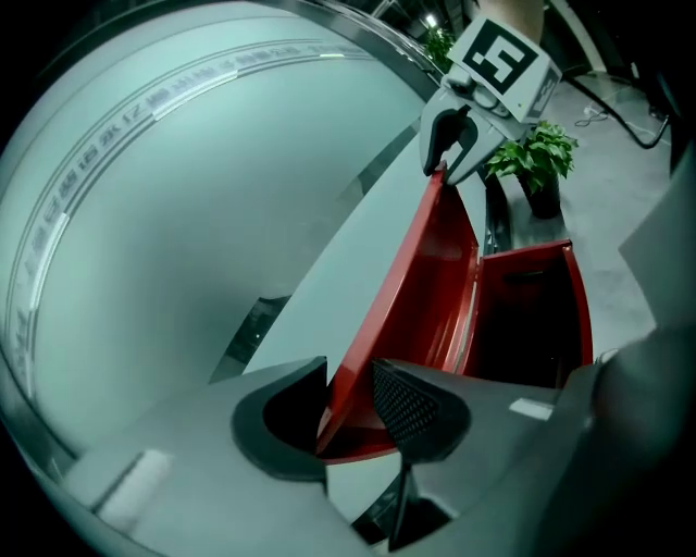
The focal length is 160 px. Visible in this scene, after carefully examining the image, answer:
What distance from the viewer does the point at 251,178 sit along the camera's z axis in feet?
0.727

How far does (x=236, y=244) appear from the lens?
21.0cm

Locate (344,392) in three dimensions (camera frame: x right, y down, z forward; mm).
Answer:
(-2, 69, 86)

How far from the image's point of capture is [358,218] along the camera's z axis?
316mm

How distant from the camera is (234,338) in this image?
200 mm

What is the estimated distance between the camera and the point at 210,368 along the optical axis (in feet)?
0.580

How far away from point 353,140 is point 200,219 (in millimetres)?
365

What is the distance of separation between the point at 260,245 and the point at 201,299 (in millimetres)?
116

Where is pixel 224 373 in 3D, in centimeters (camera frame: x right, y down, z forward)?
(-18.0, 14.2, 18.6)

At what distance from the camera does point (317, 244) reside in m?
0.272

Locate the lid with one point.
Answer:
(409, 293)

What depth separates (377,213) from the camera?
1.119 feet

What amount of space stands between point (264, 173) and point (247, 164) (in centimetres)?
3.5

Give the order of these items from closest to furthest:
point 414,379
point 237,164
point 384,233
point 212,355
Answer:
point 414,379
point 212,355
point 237,164
point 384,233

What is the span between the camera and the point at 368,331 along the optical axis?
0.104 meters

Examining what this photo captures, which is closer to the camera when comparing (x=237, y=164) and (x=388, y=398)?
(x=388, y=398)

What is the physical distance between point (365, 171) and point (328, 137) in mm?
113

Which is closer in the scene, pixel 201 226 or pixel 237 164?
pixel 201 226
